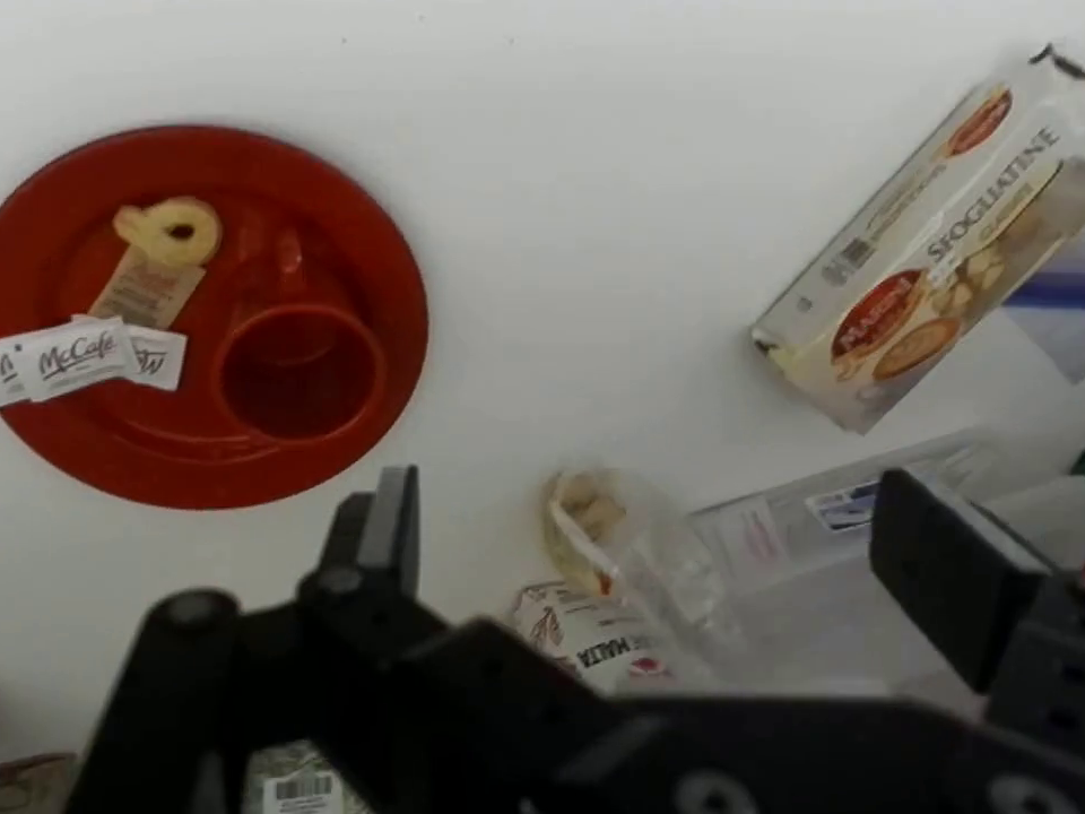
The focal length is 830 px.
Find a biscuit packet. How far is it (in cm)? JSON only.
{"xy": [960, 250], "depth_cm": 53.1}
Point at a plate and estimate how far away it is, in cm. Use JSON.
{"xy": [214, 488], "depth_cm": 55.0}
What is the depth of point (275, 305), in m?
0.420
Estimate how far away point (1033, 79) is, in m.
0.502
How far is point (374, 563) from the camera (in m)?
0.122
